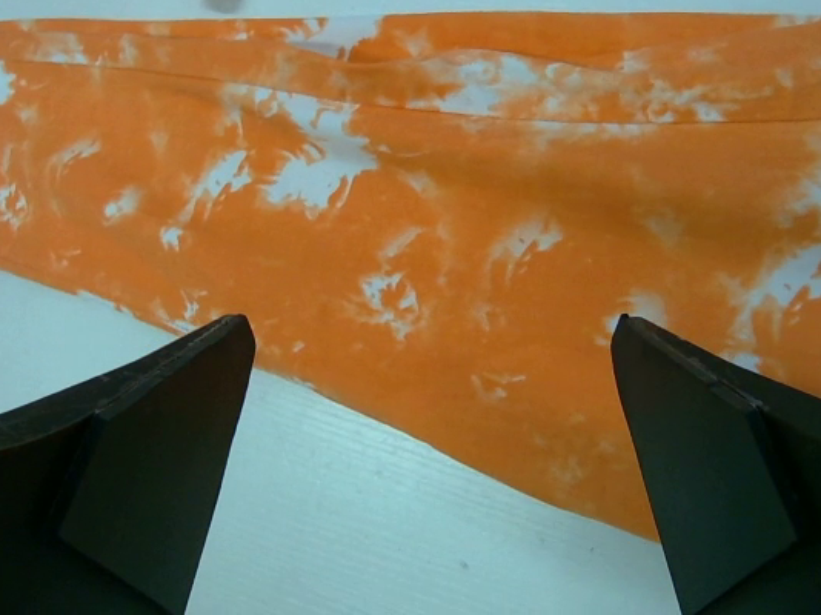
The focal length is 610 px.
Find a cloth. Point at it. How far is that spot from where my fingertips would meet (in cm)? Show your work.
Where the fingertips would meet: at (428, 328), depth ≈ 14.9 cm
Cloth: at (431, 203), depth ≈ 29.9 cm
Ahead = object depth - fingertip depth = 29.9 - 14.9 = 15.0 cm
Right of the fingertips ≈ 0.1 cm
Down from the fingertips ≈ -4.0 cm
Distance = √(ahead² + right² + down²) = √(15.0² + 0.1² + (-4.0)²) = 15.5 cm
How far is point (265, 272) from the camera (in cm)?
31.7
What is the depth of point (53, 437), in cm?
7.4
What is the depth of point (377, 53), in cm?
32.6
